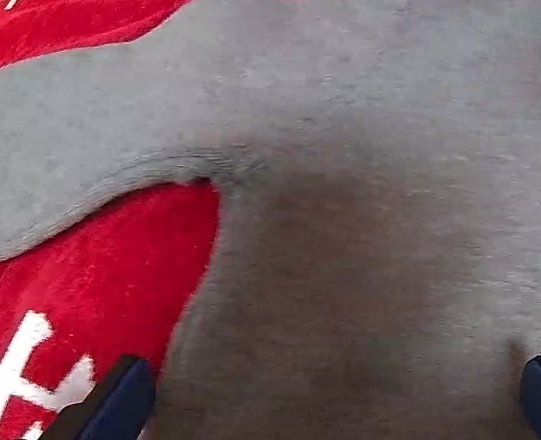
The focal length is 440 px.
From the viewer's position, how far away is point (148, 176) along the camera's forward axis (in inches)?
6.01

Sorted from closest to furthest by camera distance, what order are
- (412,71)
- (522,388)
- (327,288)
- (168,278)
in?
(522,388) → (327,288) → (168,278) → (412,71)

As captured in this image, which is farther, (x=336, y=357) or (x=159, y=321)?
(x=159, y=321)

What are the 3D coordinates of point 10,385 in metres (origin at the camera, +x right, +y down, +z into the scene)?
(-0.101, 0.060, 0.138)

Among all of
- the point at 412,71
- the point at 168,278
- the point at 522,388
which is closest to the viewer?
the point at 522,388

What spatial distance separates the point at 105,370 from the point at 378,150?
0.400ft

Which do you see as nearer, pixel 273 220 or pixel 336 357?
pixel 336 357

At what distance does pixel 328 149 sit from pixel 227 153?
0.04 meters

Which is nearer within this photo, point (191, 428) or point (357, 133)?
point (191, 428)

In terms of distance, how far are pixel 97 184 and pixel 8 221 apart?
56 mm

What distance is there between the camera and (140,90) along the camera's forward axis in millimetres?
199

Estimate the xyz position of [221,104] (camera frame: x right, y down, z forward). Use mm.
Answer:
(-21, -47, 175)

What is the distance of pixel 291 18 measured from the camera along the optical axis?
22.0 centimetres

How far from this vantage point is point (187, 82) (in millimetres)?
192

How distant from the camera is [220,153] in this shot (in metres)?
0.15

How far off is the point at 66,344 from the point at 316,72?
150 millimetres

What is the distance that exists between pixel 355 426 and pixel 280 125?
10.9cm

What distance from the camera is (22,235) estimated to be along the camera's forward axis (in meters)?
0.17

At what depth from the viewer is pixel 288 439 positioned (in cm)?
10.5

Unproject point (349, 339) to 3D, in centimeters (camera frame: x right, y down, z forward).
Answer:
(2.1, 3.3, 11.7)

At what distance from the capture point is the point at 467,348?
112 millimetres

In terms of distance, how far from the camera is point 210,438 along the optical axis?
0.11 meters

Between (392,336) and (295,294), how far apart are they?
0.03m
